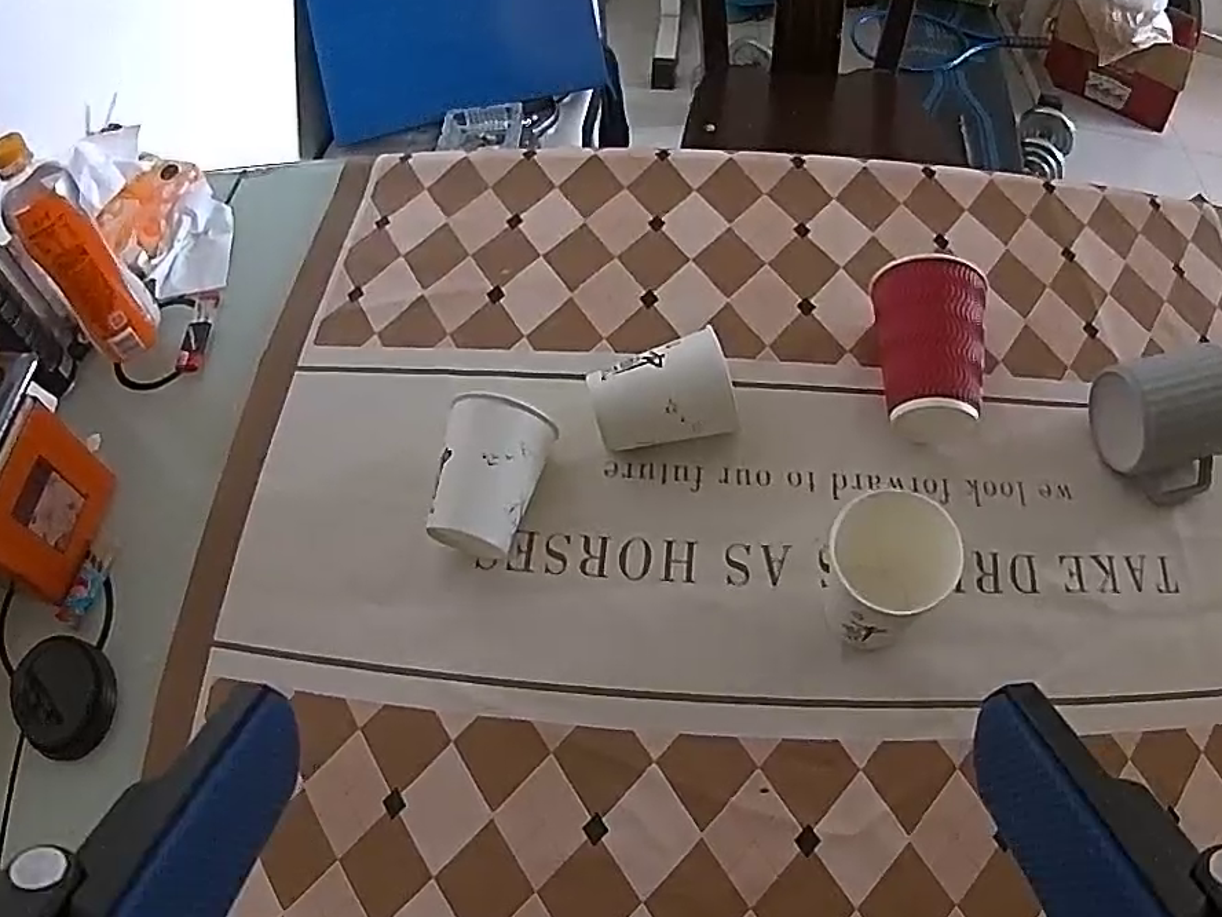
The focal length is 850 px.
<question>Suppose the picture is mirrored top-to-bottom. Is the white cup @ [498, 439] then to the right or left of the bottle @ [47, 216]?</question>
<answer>right</answer>
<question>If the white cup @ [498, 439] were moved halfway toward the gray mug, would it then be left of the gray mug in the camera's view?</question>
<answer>yes</answer>
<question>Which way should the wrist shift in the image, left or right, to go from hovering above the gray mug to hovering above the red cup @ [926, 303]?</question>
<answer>left</answer>
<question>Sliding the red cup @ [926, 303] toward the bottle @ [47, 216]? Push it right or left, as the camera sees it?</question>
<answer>left</answer>
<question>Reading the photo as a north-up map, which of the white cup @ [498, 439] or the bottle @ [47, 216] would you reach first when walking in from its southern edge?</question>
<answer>the white cup</answer>
